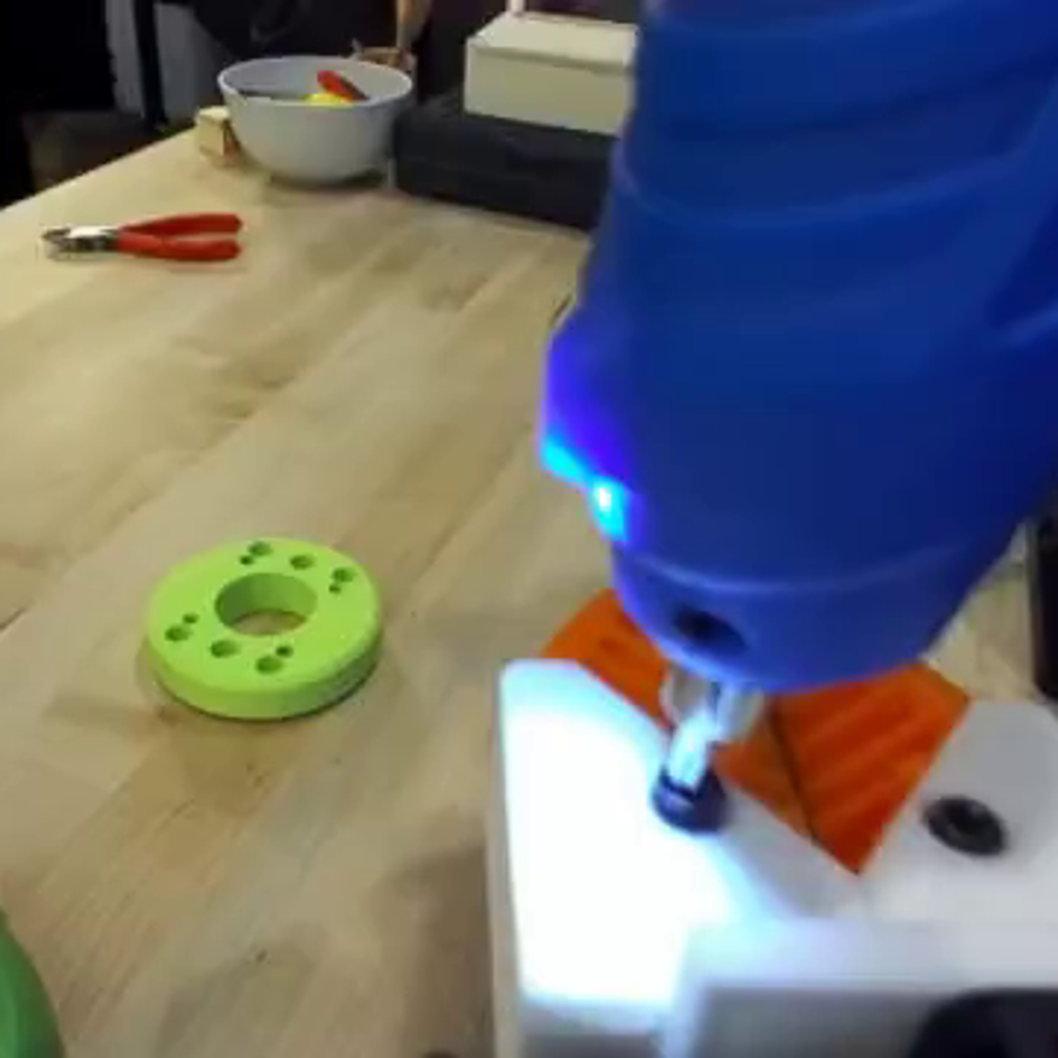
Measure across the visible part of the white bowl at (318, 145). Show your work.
Actual size ≈ 12.4 cm
Edges: (233, 119), (395, 119)
Size in pixels = 395 - 233 = 162 px
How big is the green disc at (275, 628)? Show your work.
Actual size ≈ 8.7 cm
Edges: (142, 628), (377, 628)
Size in pixels = 377 - 142 = 235 px
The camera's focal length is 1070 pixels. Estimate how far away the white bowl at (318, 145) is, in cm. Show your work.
Depth = focal length · actual size / size in pixels = 1070 · 12.4 / 162 = 81.9 cm
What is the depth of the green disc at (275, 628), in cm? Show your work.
Depth = focal length · actual size / size in pixels = 1070 · 8.7 / 235 = 39.6 cm
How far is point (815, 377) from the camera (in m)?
0.105
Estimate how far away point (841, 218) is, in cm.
9.8
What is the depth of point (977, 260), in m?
0.097
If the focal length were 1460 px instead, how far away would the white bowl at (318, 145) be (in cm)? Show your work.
Depth = focal length · actual size / size in pixels = 1460 · 12.4 / 162 = 111.8 cm
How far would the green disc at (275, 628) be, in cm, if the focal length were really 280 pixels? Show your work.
Depth = focal length · actual size / size in pixels = 280 · 8.7 / 235 = 10.4 cm
